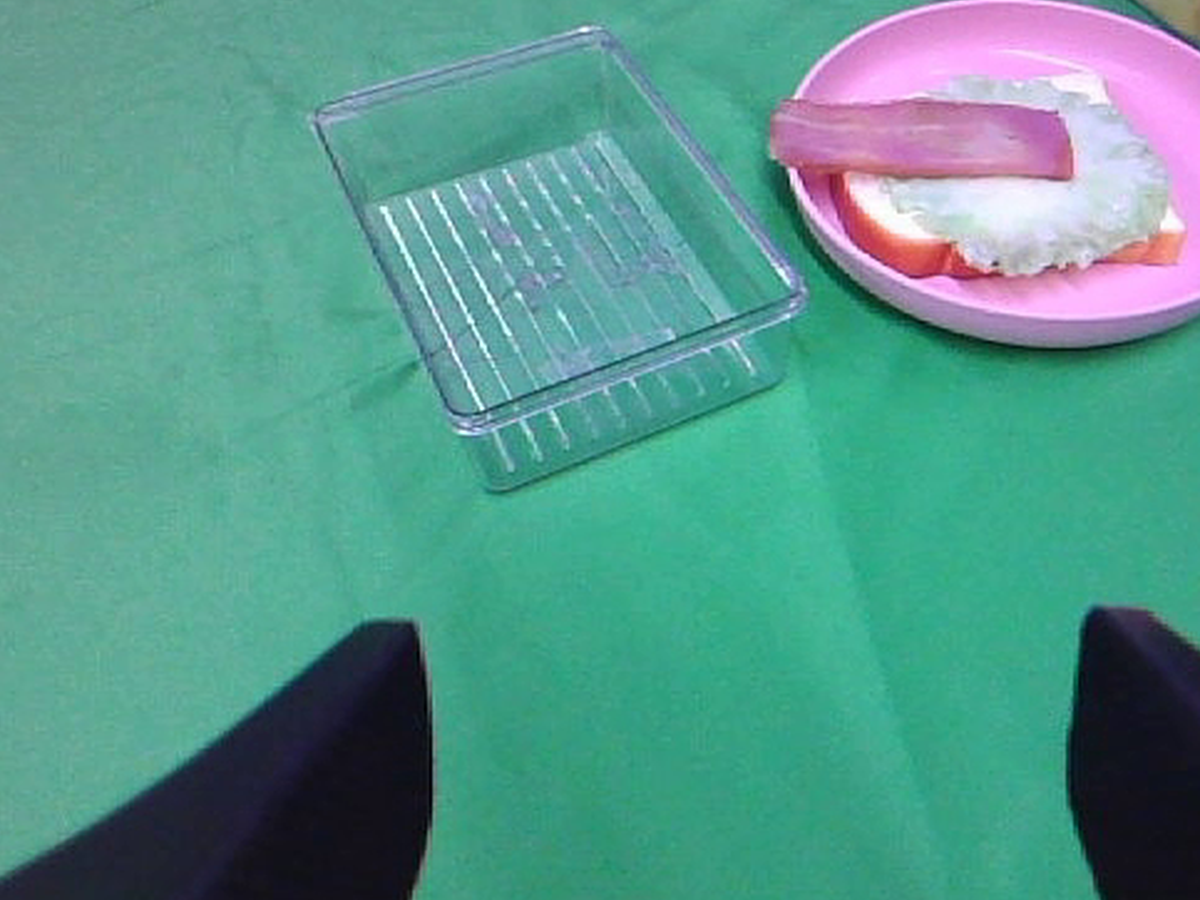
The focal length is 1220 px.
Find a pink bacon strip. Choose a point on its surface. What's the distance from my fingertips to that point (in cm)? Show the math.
Where the fingertips would meet: at (744, 700), depth ≈ 12.1 cm
Pink bacon strip: at (918, 135), depth ≈ 51.0 cm
Forward = object depth − fingertip depth = 51.0 − 12.1 = 38.9 cm
Right of the fingertips ≈ 7.2 cm
Down from the fingertips ≈ -13.3 cm
Distance = √(forward² + right² + down²) = √(38.9² + 7.2² + (-13.3)²) = 41.7 cm
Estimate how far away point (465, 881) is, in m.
0.35
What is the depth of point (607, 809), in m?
0.36
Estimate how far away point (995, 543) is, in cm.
42.1
